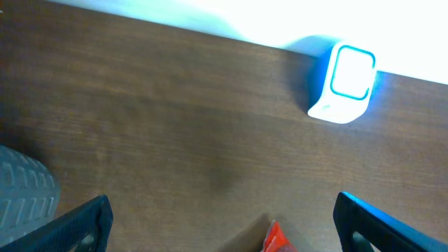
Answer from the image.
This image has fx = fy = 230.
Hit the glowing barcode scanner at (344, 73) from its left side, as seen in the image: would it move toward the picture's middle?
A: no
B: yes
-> A
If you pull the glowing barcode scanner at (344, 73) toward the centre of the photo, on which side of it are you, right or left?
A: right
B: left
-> B
